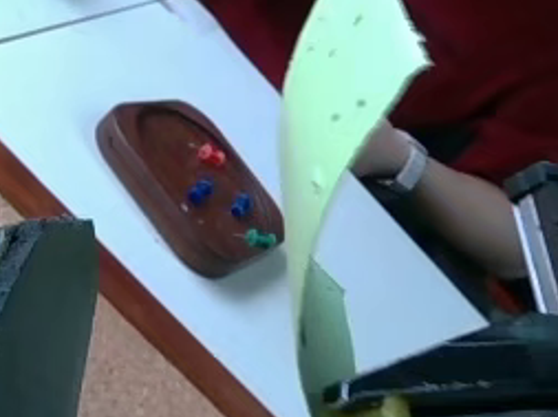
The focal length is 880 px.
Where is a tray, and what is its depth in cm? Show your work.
Pixel: (155, 140)
Opposite edges: (133, 105), (250, 262)
Apparent size = sqrt((250 - 133)^2 + (262 - 105)^2) = 196 px
Actual size: about 9.2 cm
Distance = focal length * actual size / apparent size = 880 * 9.2 / 196 = 41.3 cm
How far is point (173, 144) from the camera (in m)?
0.41
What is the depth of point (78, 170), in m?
0.35
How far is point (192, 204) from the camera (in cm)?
38.2
